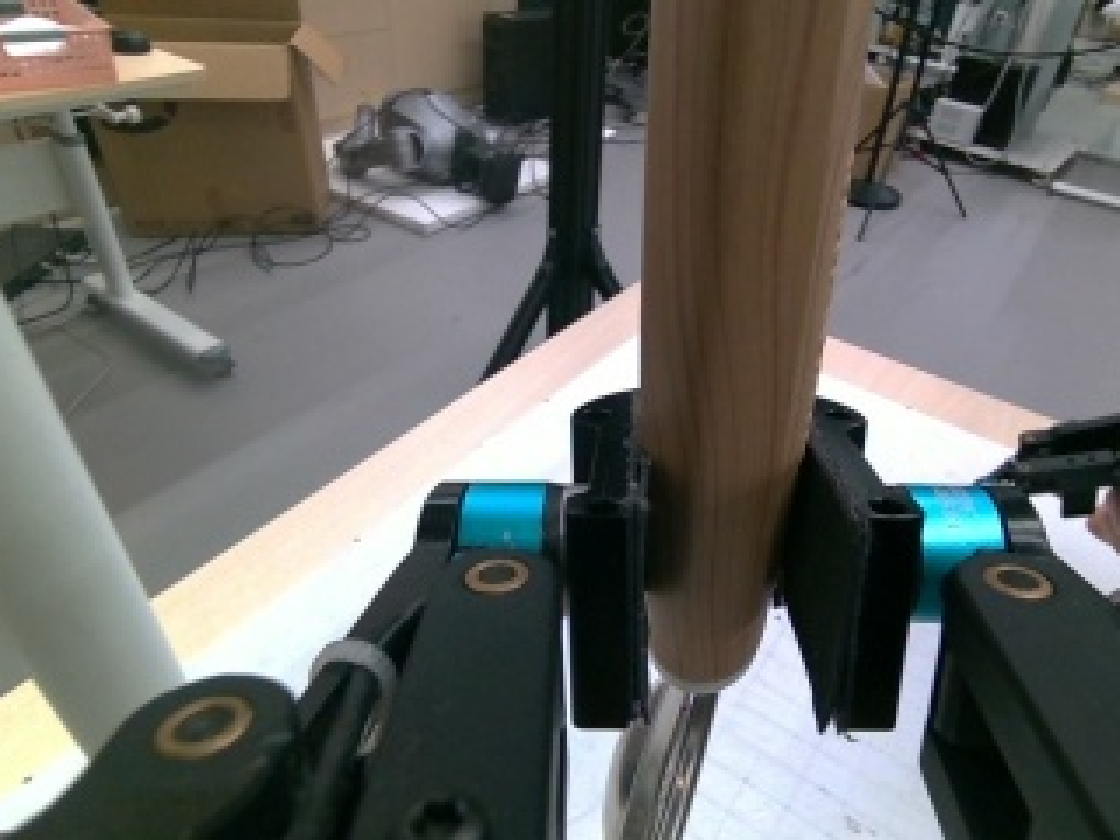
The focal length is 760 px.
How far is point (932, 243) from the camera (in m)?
2.536
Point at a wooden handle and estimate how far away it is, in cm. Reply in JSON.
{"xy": [754, 61], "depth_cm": 6.6}
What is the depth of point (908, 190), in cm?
293.6
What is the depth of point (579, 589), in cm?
7.8
